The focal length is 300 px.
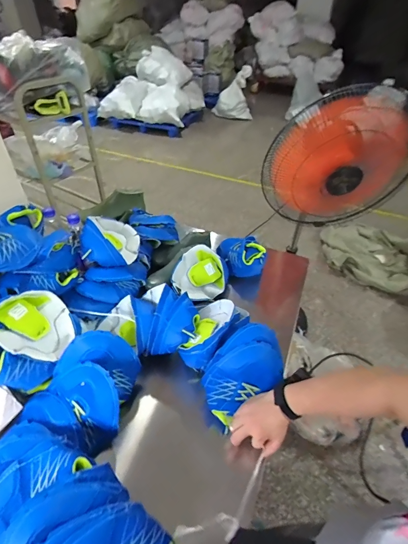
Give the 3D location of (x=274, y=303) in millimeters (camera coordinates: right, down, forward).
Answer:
(273, 125, 1172)

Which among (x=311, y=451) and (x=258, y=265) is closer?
(x=258, y=265)

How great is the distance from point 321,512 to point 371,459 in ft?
0.99

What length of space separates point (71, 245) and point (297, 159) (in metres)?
0.72

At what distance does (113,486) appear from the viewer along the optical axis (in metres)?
0.47

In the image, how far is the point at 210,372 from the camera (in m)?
0.63

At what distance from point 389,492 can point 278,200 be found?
123.5 centimetres

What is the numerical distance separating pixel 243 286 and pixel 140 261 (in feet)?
1.24

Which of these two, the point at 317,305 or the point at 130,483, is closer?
the point at 130,483

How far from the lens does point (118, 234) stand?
91.2 cm

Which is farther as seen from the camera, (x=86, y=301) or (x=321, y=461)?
(x=321, y=461)

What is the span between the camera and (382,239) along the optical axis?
7.149 ft

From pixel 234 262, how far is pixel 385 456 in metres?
1.06

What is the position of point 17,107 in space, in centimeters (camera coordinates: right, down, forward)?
(-69.8, -61.5, 112.4)

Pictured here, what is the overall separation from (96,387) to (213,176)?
7.800 feet

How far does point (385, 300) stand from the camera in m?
1.87

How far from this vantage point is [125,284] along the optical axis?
83.5cm

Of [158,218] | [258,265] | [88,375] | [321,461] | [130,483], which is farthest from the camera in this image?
[321,461]

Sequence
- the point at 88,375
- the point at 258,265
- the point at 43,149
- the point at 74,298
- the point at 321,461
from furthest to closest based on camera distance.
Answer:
1. the point at 43,149
2. the point at 321,461
3. the point at 258,265
4. the point at 74,298
5. the point at 88,375

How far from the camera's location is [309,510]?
1146mm

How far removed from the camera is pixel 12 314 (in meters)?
0.61

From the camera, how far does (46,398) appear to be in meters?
0.59

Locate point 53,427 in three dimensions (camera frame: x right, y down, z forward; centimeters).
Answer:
(-28.2, 29.0, 56.2)
